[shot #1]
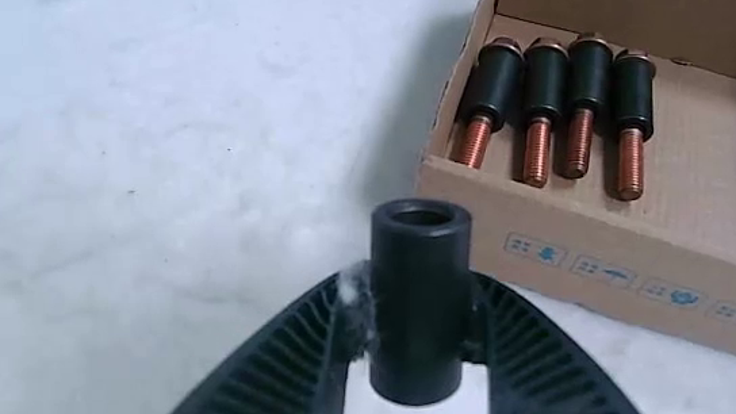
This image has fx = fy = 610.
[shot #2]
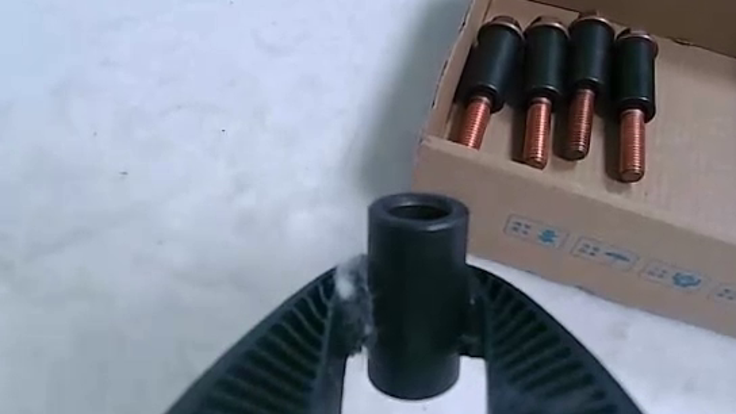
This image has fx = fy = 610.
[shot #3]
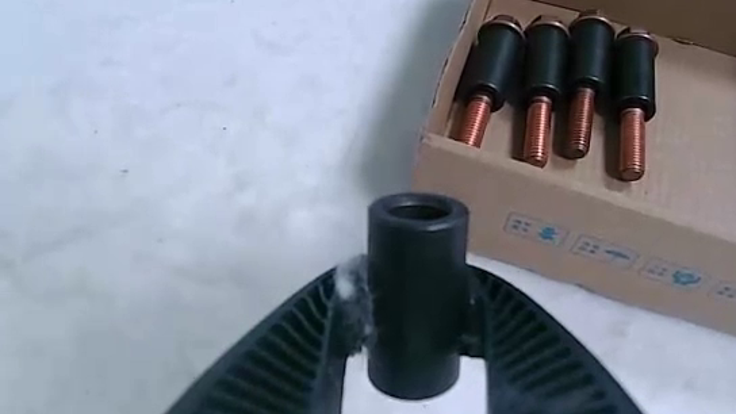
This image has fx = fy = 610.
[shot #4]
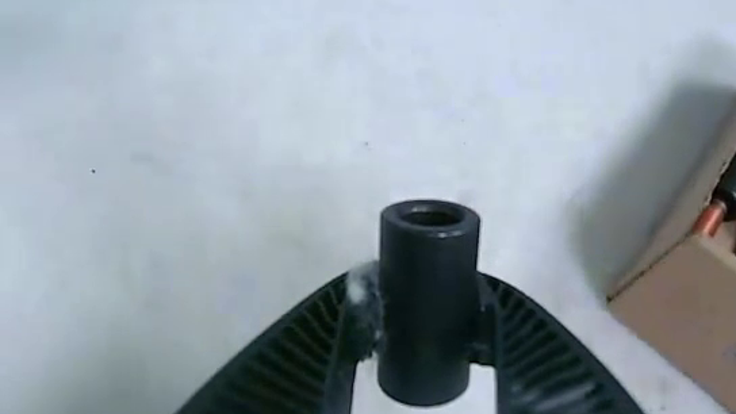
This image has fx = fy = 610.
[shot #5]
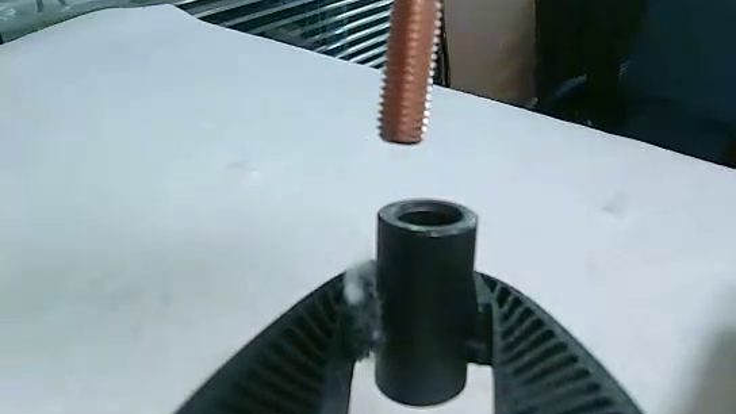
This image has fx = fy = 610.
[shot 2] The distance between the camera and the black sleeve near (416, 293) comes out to 4.6 inches.
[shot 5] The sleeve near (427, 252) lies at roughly 4.5 inches from the camera.
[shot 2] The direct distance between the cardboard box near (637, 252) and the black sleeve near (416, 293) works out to 3.4 inches.
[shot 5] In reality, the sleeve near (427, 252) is 0.8 inches wide.
